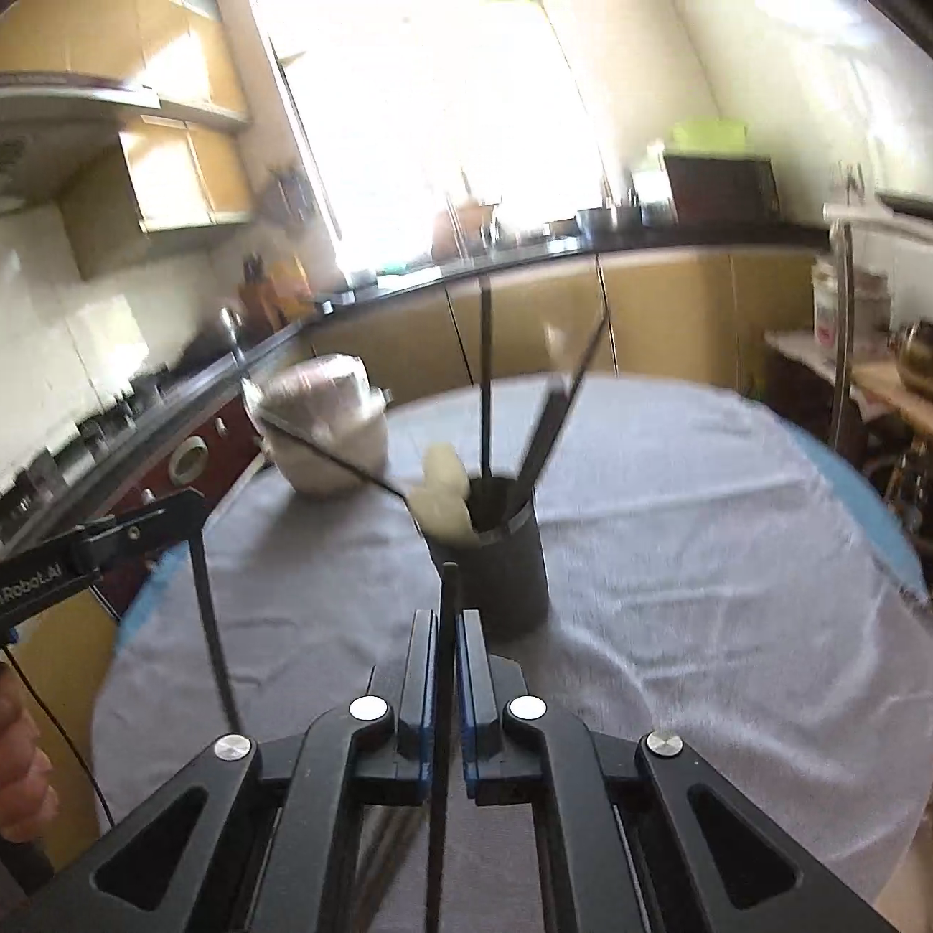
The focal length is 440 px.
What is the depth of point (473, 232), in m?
1.38
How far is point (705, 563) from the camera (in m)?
0.31
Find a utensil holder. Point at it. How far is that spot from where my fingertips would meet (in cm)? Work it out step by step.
Where the fingertips would meet: at (444, 627), depth: about 12.9 cm
Utensil holder: at (503, 571), depth: about 27.6 cm
Ahead = object depth - fingertip depth = 27.6 - 12.9 = 14.7 cm
Right of the fingertips: about 3.9 cm
Down from the fingertips: about 0.5 cm
Straight-line distance = sqrt(ahead^2 + right^2 + down^2) = sqrt(14.7^2 + 3.9^2 + 0.5^2) = 15.2 cm
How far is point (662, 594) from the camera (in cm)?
30.1
